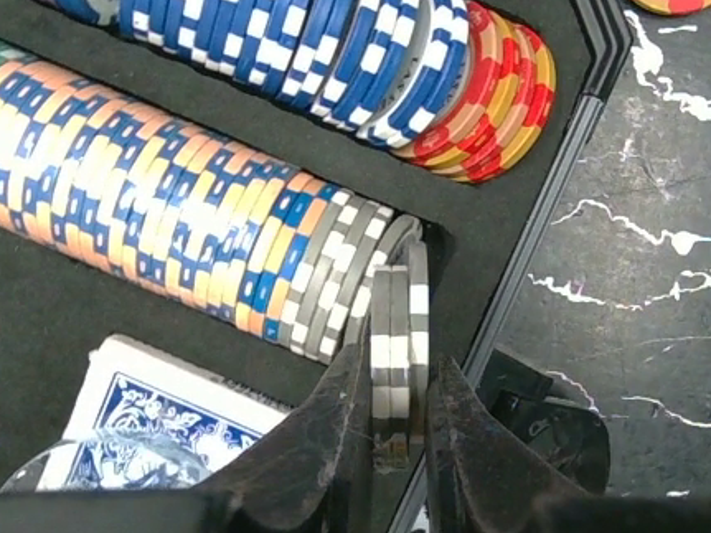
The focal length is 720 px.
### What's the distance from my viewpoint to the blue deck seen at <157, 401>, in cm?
Close to 16.7 cm.

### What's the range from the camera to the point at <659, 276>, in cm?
Estimated at 21.2 cm.

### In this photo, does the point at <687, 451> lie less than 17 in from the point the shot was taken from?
Yes.

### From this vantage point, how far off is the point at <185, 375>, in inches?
6.5 in, roughly.

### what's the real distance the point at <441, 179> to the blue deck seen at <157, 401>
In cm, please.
About 8.3 cm apart.

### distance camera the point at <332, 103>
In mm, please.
The camera is 159 mm from the point at <332, 103>.

